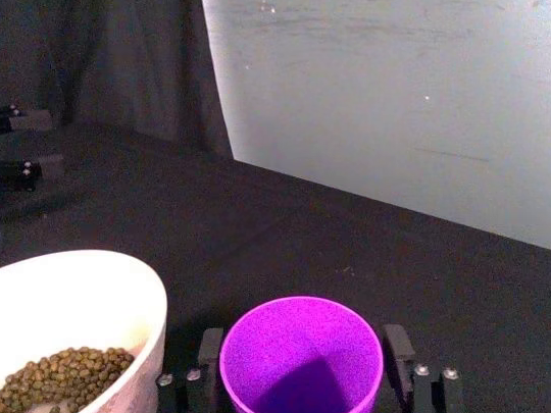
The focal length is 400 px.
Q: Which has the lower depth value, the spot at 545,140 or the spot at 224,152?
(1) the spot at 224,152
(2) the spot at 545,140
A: 2
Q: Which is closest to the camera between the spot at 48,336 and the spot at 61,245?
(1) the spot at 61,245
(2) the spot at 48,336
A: 2
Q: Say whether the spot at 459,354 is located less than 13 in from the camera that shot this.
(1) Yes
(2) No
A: 1
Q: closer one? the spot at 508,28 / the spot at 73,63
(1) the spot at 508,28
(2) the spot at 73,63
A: 1
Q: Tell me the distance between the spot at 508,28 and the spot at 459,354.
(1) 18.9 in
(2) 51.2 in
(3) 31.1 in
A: 1
